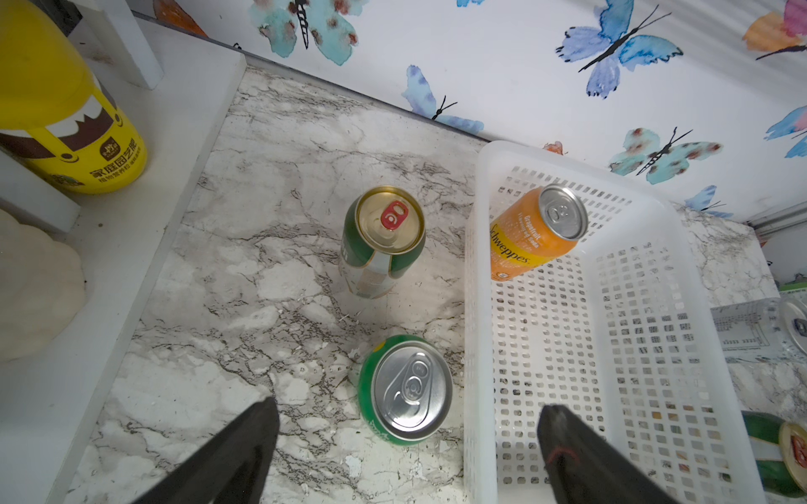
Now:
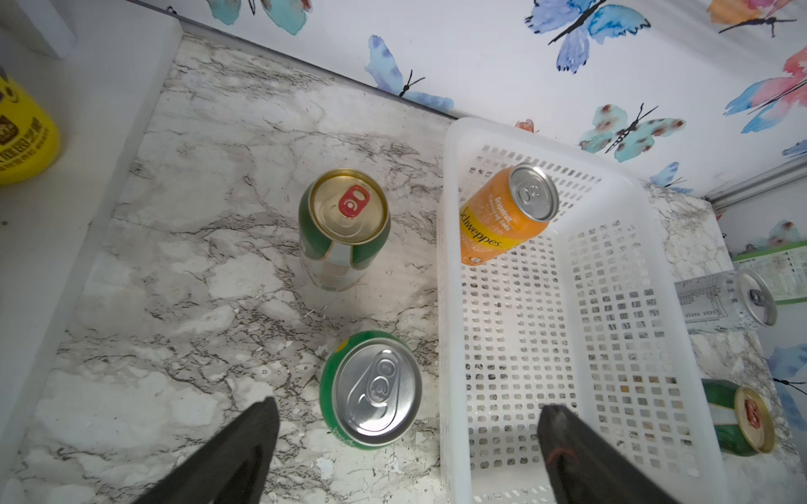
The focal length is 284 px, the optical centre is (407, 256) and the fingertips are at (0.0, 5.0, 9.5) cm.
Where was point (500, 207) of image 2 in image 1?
[529, 225]
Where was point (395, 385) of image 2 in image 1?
[428, 386]
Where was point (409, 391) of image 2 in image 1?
[440, 393]
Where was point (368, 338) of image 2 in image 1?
[403, 340]
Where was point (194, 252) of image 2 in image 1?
[247, 256]
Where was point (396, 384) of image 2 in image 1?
[428, 386]
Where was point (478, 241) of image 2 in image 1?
[506, 257]
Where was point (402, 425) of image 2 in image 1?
[432, 424]
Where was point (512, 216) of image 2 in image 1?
[541, 234]
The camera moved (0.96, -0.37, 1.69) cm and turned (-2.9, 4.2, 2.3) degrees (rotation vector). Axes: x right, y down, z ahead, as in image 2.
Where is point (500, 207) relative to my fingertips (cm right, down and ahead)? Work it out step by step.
Match in image 1: (529, 225)
Lens distortion: small
With the camera's turn undone = (529, 225) rotated by (2.9, -4.2, -2.3) degrees = (504, 207)
Disparity in x = 504 - 500 = 4 px, too small to triangulate
Depth: about 24.1 cm
Right of the camera: about 8.0 cm
Down from the camera: about -4.0 cm
From the fingertips = (right, down, depth) - fingertips = (8.0, -4.0, 24.1) - (0.0, 5.0, 9.5) = (8.0, -9.0, 14.6) cm
Would closing now pinch that exact spot? no
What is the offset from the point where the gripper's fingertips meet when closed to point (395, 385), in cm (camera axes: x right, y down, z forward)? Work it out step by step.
Match in image 1: (428, 386)
Lens distortion: small
With the camera's turn undone = (428, 386) rotated by (2.9, -4.2, -2.3) degrees = (412, 368)
Disparity in x = 412 - 395 = 17 px
Pixels from centre = 412 - 407 = 5 px
Depth = (focal length * move right - pixels from centre * move ahead) / disparity = (284 * 0.96 - 5 * 1.69) / 17 = (272.64 - 8.45) / 17 = 264.19 / 17 = 15.5 cm
Right of the camera: about -0.6 cm
Down from the camera: about 6.6 cm
From the fingertips = (right, down, depth) - fingertips = (-0.6, 6.6, 15.5) - (0.0, 5.0, 9.5) = (-0.6, 1.6, 6.0) cm
Would closing now pinch that exact spot? no
